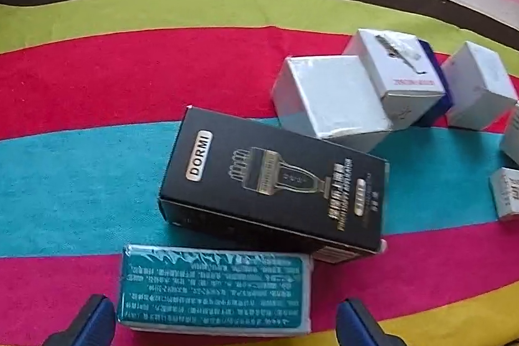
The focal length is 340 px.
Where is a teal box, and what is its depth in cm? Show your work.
Position in the image: (172, 289)
Endpoints: (120, 286), (309, 297)
Apparent span = √((309 − 120)² + (297 − 286)²) = 189 px
True span ≈ 6.7 cm
Depth = focal length × true span / apparent span = 340 × 6.7 / 189 = 12.1 cm
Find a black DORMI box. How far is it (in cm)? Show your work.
Position in the image: (255, 184)
Endpoints: (169, 160), (381, 221)
Apparent span = √((381 − 169)² + (221 − 160)²) = 221 px
True span ≈ 7.9 cm
Depth = focal length × true span / apparent span = 340 × 7.9 / 221 = 12.2 cm
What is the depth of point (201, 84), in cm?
17.2
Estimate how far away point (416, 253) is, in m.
0.156
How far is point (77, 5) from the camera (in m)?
0.183
